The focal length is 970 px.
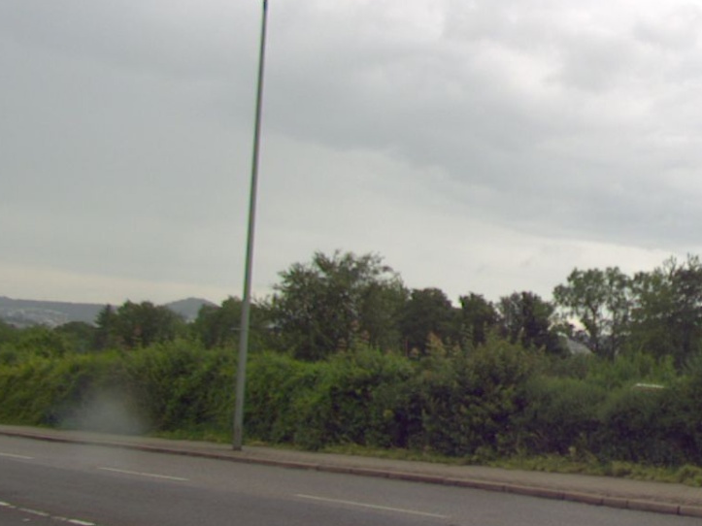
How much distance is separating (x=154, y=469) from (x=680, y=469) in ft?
33.0

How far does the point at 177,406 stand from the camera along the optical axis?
27.7 metres

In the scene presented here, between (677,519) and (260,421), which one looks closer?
(677,519)

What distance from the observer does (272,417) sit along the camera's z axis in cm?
2427

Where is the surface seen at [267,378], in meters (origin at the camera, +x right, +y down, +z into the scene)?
(-1.95, 2.76, 24.35)

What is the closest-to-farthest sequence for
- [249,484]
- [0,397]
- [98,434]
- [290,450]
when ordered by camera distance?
[249,484]
[290,450]
[98,434]
[0,397]

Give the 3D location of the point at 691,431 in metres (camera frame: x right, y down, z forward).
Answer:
(5.46, 2.62, 14.85)

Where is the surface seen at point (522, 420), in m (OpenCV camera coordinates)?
(3.17, 2.86, 17.82)

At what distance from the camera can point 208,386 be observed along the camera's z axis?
89.6ft

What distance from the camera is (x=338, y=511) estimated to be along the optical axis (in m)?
11.8

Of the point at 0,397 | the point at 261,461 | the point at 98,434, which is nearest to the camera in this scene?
the point at 261,461

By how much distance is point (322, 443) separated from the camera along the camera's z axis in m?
21.9

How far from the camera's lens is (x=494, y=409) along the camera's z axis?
18.1m

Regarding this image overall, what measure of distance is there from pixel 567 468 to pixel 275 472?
6.15 m

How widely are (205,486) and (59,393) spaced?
19.6 meters

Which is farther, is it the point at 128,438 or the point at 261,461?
the point at 128,438

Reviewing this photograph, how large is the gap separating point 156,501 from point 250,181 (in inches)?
426

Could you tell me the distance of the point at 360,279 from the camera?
30710mm

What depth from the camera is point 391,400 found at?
67.8ft

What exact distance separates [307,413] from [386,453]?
2256 mm

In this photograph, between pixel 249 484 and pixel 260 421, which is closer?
pixel 249 484

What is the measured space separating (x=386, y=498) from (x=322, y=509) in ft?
6.21

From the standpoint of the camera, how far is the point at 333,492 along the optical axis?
1454 centimetres
